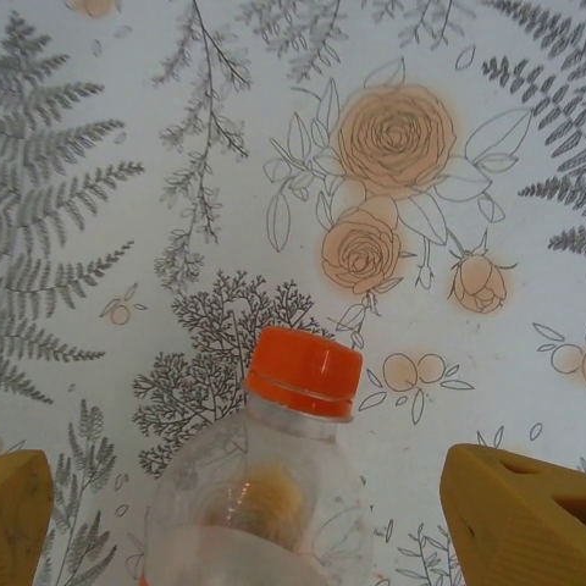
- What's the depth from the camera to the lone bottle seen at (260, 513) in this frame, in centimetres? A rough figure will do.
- Roughly 16 cm.
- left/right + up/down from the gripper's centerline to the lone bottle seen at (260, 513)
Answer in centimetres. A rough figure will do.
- 1 cm right / 6 cm down.
